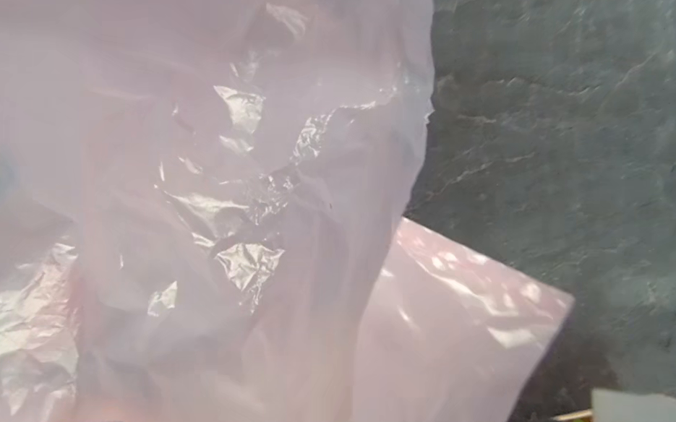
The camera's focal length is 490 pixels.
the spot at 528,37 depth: 28.1 centimeters
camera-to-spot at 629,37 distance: 29.7 centimeters
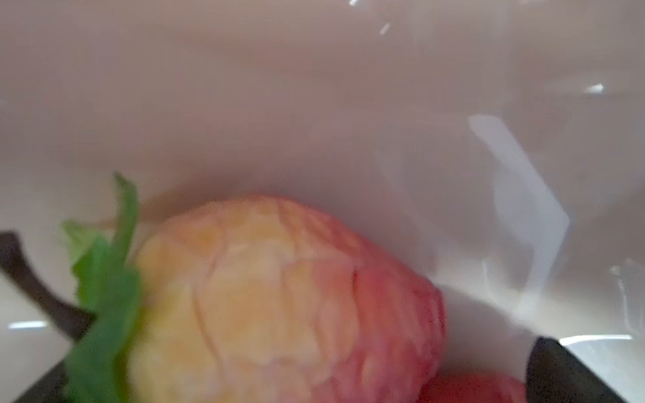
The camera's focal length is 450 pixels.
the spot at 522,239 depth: 10.2 centimeters
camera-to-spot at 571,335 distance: 12.2 centimeters
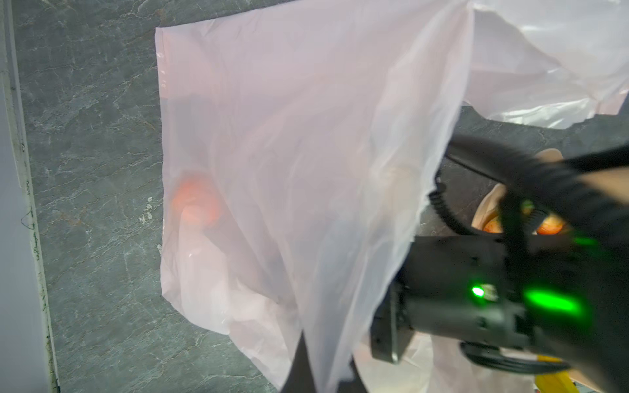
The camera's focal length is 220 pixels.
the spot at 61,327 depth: 30.7 centimeters
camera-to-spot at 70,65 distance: 32.0 centimeters
